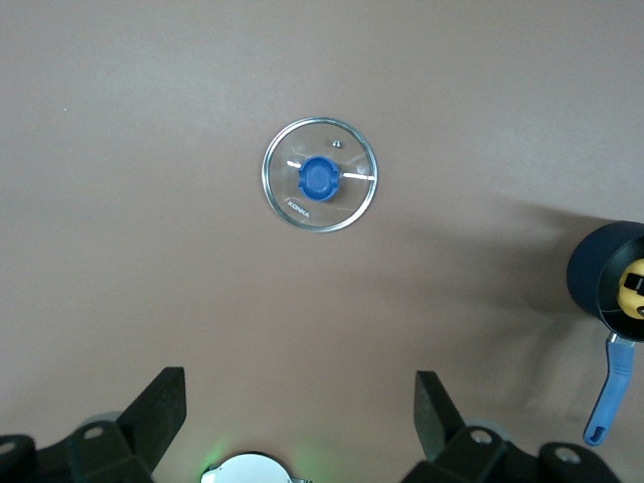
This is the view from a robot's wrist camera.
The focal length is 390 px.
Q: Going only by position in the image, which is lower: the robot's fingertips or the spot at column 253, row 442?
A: The spot at column 253, row 442.
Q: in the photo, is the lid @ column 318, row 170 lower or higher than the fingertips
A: Higher.
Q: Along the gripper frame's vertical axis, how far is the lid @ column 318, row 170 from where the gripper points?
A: Up 5.2 in.
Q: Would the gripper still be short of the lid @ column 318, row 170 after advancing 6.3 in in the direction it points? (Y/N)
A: Y.
